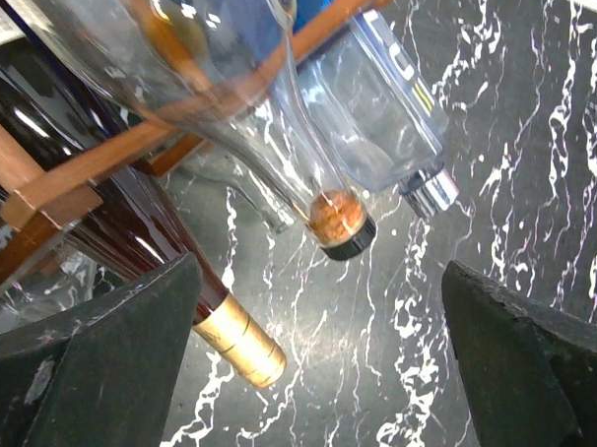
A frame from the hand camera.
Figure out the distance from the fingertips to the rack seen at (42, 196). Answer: 9.2 cm
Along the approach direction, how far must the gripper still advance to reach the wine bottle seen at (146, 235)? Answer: 5.2 cm
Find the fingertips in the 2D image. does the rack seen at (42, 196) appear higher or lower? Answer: Higher
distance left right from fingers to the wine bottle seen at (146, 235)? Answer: Left by 9.1 cm
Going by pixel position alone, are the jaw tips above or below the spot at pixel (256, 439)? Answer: Above
